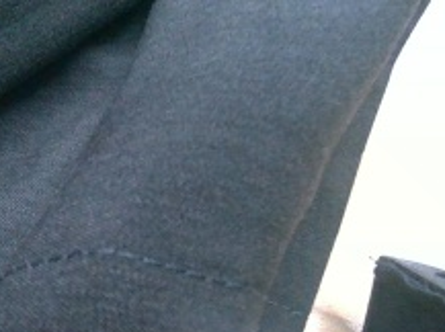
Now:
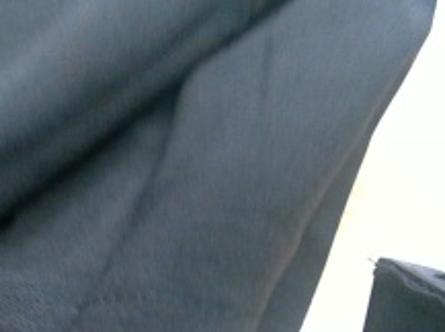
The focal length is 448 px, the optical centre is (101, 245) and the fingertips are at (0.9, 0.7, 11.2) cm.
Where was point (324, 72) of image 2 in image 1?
out of view
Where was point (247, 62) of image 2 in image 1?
out of view
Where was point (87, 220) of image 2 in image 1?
[22, 163]
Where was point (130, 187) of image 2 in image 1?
[83, 121]
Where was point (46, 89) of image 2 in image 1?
out of view
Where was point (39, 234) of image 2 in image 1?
out of view
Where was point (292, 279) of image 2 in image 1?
[298, 249]
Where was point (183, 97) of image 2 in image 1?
[157, 10]
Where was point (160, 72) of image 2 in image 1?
out of view
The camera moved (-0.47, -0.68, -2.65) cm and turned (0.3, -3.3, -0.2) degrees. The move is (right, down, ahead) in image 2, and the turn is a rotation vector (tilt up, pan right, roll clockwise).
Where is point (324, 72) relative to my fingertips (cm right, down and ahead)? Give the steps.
Match in image 1: out of view, so can't triangulate
Depth ≈ 11.4 cm
Right of the camera = (x - centre x) · depth / focal length = (324 - 101) · 11.4 / 448 = 5.7 cm
Down from the camera = (y - centre y) · depth / focal length = (72 - 245) · 11.4 / 448 = -4.4 cm
From the fingertips = (right, down, depth) - fingertips = (5.7, -4.4, 11.4) - (0.9, 0.7, 11.2) = (4.8, -5.1, 0.2) cm
If I closed now, would that point be between the fingertips? no
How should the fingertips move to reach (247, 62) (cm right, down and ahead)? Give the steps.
Match in image 1: out of view, so can't triangulate
Depth ≈ 12.2 cm
Right of the camera = (x - centre x) · depth / focal length = (247 - 101) · 12.2 / 448 = 4.0 cm
Down from the camera = (y - centre y) · depth / focal length = (62 - 245) · 12.2 / 448 = -5.0 cm
From the fingertips = (right, down, depth) - fingertips = (4.0, -5.0, 12.2) - (0.9, 0.7, 11.2) = (3.1, -5.7, 1.0) cm
If I closed now, would that point be between the fingertips? no
